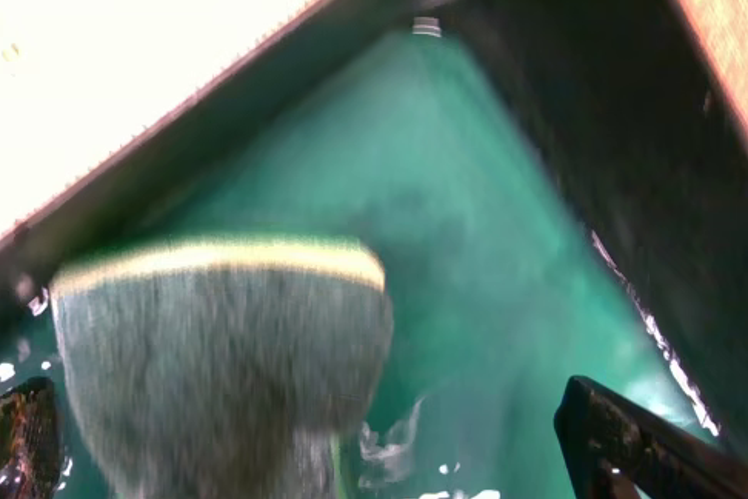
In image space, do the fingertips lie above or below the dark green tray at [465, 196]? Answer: Below
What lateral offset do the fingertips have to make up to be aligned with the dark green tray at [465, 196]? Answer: Right by 3.6 cm
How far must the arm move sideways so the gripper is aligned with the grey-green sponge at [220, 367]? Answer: Left by 1.4 cm
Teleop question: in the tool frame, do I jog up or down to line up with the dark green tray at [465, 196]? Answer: Up
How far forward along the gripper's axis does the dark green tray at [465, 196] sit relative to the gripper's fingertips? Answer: Approximately 3.7 cm
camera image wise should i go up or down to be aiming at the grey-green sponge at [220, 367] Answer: Up
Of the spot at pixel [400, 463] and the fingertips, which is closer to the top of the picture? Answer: The fingertips
